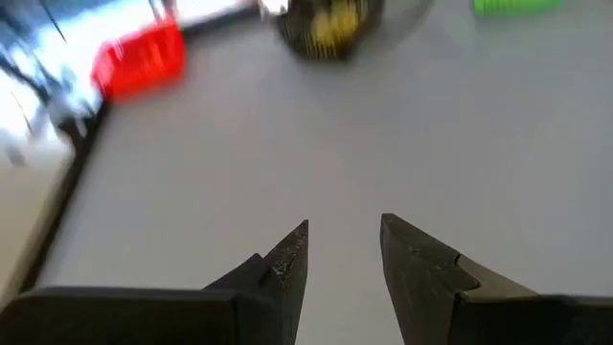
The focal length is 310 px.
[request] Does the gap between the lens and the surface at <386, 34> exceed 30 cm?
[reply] Yes
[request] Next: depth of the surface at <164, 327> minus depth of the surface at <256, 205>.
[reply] -30.3 cm
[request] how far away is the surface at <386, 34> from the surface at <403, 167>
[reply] 22.9 cm
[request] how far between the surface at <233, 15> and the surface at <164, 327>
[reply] 62.3 cm
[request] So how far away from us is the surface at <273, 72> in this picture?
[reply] 46.2 cm
